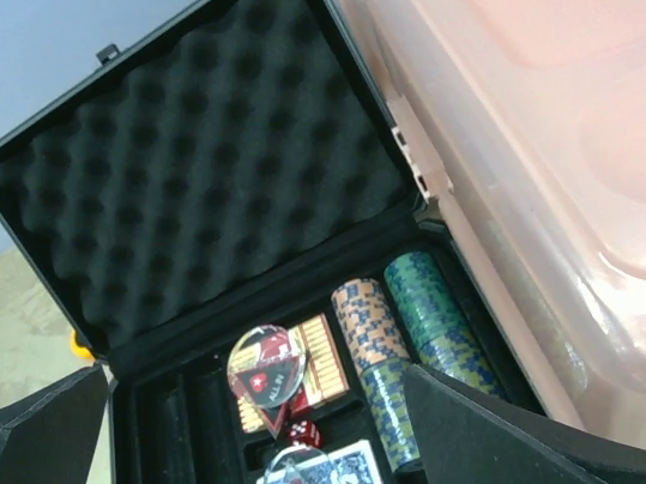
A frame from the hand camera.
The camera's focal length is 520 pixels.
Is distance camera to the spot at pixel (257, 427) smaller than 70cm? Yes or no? Yes.
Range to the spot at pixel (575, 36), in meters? I'd estimate 0.228m.
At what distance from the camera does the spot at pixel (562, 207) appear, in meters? Approximately 0.196m.
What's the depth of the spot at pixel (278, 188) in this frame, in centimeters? Roughly 41.7cm from the viewpoint.
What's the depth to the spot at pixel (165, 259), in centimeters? 44.0cm from the camera.
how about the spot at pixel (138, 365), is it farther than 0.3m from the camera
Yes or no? Yes.
